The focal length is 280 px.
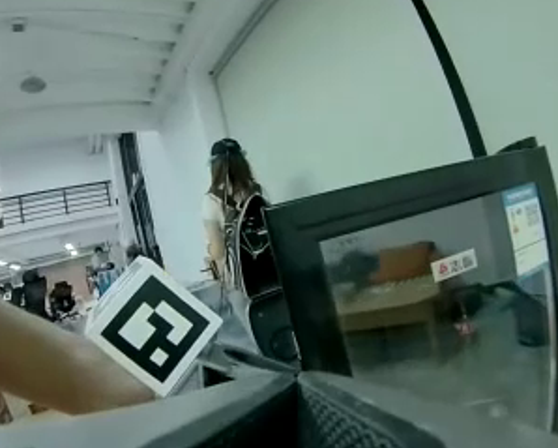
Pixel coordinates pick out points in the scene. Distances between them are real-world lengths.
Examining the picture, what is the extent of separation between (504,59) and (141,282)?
4.212ft

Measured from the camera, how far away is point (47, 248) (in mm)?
5826

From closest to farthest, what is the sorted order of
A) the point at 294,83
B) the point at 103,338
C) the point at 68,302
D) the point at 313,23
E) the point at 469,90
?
the point at 103,338 → the point at 469,90 → the point at 313,23 → the point at 294,83 → the point at 68,302

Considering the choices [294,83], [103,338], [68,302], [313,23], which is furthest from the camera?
[68,302]

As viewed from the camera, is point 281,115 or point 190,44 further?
point 190,44

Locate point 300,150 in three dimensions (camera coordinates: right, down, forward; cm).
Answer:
(13.0, -45.2, 171.7)

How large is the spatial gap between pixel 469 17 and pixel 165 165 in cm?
309.2

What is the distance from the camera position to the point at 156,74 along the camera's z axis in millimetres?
2614

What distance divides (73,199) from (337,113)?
714.6 cm

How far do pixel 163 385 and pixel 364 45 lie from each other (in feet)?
4.999

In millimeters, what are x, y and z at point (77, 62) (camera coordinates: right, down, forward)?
(-1754, -1398, 2014)

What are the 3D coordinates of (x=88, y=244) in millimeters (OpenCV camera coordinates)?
(-4666, 470, 6285)

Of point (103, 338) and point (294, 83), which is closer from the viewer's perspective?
point (103, 338)

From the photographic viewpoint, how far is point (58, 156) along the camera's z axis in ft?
19.885

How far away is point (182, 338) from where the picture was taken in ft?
0.583

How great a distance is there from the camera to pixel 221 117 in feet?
7.770

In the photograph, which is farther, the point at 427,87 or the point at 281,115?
the point at 281,115

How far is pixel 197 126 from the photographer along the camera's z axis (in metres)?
2.328

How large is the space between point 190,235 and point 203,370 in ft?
9.450

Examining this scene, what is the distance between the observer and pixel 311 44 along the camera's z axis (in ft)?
4.827

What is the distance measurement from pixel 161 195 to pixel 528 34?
3.699 m

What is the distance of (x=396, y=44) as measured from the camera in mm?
1099

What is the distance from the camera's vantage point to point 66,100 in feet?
7.984
